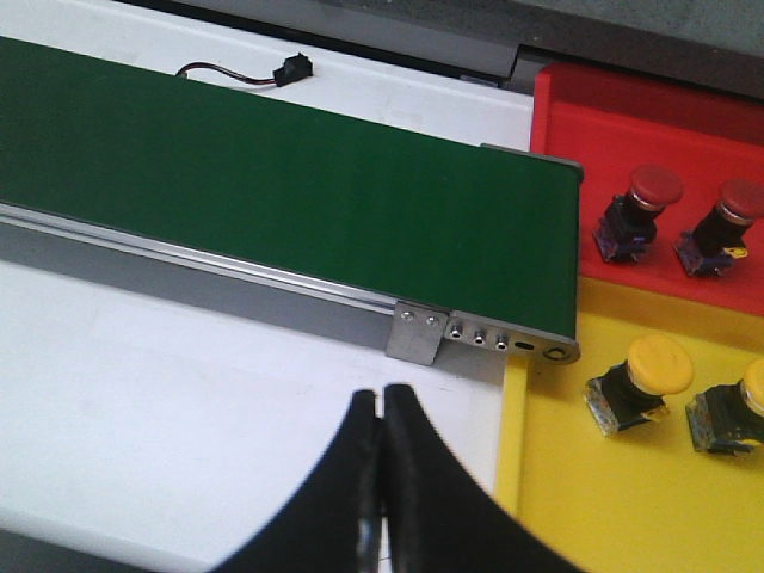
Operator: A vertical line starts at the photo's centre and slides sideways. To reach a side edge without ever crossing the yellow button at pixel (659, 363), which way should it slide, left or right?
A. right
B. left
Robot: B.
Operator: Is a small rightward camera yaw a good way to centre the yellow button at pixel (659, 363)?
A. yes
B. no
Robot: A.
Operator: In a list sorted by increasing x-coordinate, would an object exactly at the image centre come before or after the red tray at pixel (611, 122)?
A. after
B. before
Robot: B.
